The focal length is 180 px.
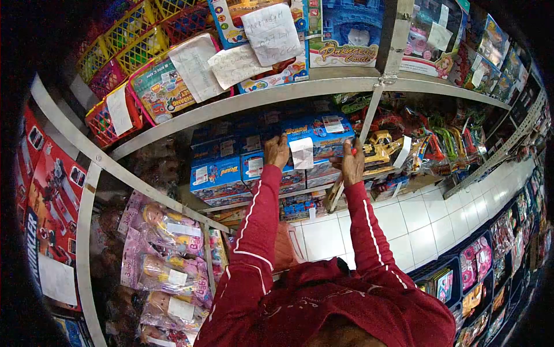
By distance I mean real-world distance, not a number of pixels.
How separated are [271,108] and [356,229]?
574mm

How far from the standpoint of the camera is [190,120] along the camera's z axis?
0.300 m

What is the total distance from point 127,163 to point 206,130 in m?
0.628

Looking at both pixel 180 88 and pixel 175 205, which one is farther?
pixel 175 205

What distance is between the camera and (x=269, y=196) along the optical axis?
1.320ft

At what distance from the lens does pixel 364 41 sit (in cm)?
30.7

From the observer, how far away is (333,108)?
700 millimetres

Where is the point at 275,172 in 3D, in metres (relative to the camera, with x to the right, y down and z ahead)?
(-0.028, -0.016, 0.417)

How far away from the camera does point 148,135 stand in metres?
0.301

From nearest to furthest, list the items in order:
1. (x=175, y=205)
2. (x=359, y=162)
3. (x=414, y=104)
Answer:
(x=359, y=162)
(x=175, y=205)
(x=414, y=104)

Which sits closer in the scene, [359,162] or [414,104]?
[359,162]

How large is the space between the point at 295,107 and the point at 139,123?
581 mm

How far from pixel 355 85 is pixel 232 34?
0.814 feet

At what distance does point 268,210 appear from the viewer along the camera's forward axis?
0.394 m

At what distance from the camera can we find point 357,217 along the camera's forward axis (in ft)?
1.227

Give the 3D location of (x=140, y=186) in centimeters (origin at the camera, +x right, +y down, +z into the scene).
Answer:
(-41.6, 2.1, 37.7)

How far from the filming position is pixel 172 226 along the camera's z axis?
60.9 centimetres

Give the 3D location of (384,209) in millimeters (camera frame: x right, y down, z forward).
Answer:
(804, 246, 1293)

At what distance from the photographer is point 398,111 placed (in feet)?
2.244

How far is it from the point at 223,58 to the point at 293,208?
3.234 ft

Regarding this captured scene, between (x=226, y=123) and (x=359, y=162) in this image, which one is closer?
(x=359, y=162)

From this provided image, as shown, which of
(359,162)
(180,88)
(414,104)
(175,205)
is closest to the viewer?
(180,88)

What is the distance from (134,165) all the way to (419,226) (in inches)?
88.03
